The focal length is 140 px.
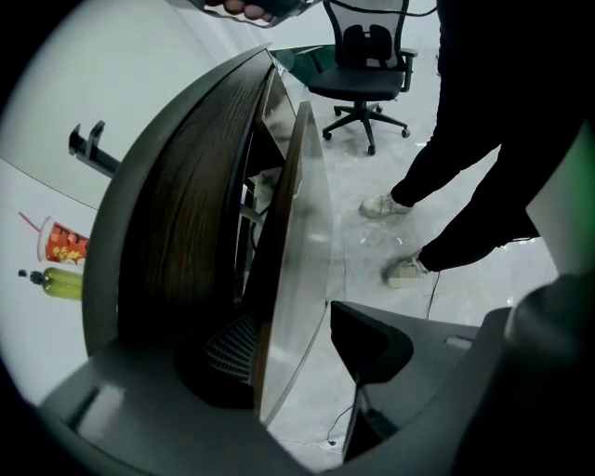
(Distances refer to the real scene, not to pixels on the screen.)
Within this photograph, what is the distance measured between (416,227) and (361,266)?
1.220 feet

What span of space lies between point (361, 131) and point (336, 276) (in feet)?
3.55

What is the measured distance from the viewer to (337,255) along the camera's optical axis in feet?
2.32

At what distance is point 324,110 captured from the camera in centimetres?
110.2

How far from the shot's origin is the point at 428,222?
59.1 centimetres

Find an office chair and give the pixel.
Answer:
(367,66)

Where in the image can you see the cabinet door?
(311,271)

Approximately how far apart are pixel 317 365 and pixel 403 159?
4.362ft

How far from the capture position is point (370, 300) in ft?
1.95

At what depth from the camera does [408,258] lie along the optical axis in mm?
537

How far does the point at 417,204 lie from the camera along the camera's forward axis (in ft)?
2.08

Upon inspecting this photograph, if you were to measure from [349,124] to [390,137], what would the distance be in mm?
356

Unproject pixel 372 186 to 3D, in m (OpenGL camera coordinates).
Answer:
(0.445, 0.291, -0.747)

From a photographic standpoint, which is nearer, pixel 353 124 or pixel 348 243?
pixel 348 243

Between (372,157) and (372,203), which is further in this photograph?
(372,157)

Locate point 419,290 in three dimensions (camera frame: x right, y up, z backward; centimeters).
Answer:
(59.5, -26.7, -52.7)

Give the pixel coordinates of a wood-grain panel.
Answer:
(186, 215)

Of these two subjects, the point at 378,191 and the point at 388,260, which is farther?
the point at 378,191

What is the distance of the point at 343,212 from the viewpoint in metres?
0.76

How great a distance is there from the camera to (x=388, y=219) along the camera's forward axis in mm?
669
